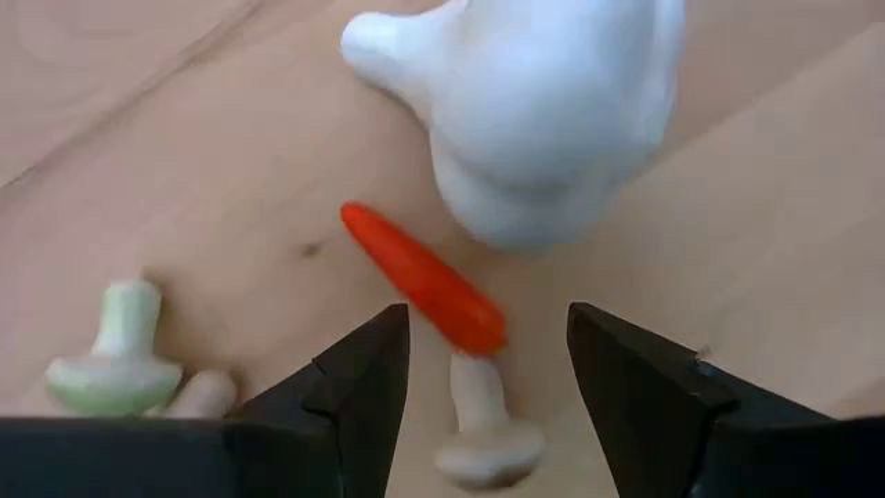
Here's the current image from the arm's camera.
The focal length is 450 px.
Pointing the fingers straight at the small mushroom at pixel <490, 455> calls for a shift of 0.0 inches to the right and 1.3 inches down.
